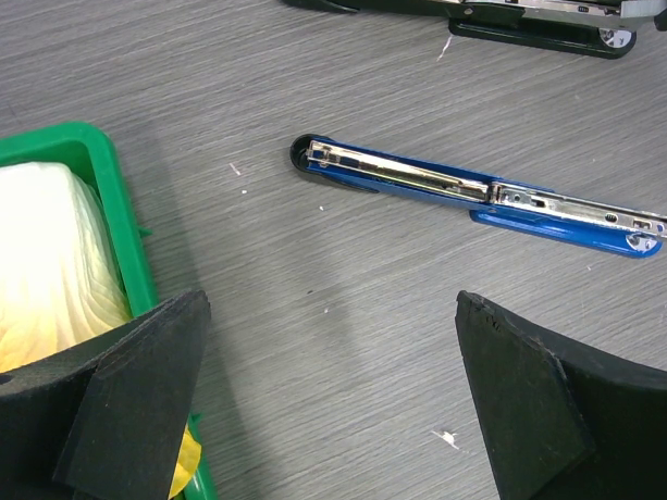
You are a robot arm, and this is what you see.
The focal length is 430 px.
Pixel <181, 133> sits 11.9 inches from the camera.
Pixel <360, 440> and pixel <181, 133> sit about 9.8 inches from each other.
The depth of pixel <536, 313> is 12.4 inches.
